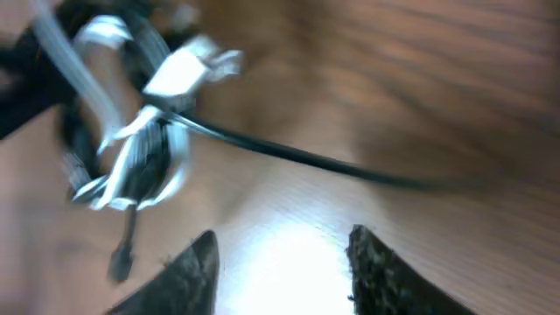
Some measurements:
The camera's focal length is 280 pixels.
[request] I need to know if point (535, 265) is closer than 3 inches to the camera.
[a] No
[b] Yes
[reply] a
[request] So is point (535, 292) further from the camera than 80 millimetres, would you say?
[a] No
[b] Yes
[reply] b
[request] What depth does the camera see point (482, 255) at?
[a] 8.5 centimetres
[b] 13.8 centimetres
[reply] b
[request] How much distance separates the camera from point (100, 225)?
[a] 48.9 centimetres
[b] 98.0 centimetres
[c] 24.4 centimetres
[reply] c
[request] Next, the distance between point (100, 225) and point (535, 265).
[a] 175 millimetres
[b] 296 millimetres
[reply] b
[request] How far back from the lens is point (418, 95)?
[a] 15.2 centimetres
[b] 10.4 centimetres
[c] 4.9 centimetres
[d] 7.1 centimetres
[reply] a
